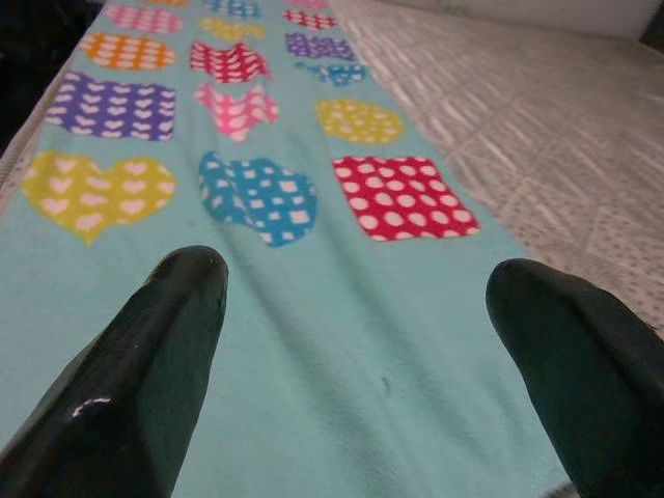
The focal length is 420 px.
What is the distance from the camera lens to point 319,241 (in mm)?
370

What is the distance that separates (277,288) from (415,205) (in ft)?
0.650

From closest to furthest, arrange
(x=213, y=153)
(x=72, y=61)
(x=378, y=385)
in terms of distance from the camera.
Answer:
1. (x=378, y=385)
2. (x=213, y=153)
3. (x=72, y=61)

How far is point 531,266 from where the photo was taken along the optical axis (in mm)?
92

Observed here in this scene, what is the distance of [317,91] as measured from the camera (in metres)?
0.630

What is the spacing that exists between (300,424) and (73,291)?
179 mm

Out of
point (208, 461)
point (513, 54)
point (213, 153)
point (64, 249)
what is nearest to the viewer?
point (208, 461)

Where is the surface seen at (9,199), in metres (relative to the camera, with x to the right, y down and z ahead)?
(-0.260, -0.040, 0.332)

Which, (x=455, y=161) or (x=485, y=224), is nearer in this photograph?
(x=485, y=224)

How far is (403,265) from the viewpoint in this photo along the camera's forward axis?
36.9cm

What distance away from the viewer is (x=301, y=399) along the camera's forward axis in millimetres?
254

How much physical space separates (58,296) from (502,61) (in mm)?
1060

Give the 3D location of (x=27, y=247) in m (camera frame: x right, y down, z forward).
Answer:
(-0.223, -0.001, 0.301)

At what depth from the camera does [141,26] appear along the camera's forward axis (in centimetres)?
68.7

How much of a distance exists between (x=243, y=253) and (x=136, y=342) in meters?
0.282

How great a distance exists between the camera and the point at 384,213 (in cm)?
42.3

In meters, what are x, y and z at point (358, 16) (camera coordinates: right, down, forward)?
(0.060, -0.605, 1.077)

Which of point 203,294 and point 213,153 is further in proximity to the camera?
point 213,153

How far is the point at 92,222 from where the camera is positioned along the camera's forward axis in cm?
33.5

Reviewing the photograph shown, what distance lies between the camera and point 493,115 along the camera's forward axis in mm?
710

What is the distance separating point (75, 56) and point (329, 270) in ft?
1.577

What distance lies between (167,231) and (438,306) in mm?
230

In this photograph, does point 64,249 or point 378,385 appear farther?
point 64,249
